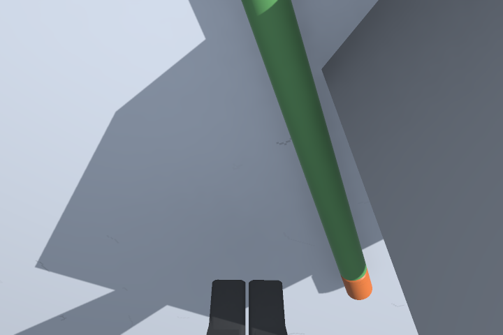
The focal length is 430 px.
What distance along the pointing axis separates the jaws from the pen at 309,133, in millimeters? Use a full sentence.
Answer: The forward distance from the fingertips along the gripper's pointing direction to the pen at 309,133 is 7 mm.
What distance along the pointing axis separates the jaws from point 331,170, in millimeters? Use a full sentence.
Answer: The forward distance from the fingertips along the gripper's pointing direction to point 331,170 is 9 mm.
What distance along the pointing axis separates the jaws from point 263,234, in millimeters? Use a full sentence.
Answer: The forward distance from the fingertips along the gripper's pointing direction to point 263,234 is 16 mm.
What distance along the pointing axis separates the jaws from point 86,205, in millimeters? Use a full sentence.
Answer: The forward distance from the fingertips along the gripper's pointing direction to point 86,205 is 14 mm.
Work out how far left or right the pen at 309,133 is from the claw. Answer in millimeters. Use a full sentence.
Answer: The sideways correction needed to align the end effector with the pen at 309,133 is 12 mm to the right.
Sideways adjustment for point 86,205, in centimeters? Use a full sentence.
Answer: The off-center distance of point 86,205 from the gripper centerline is 4.3 cm to the left.
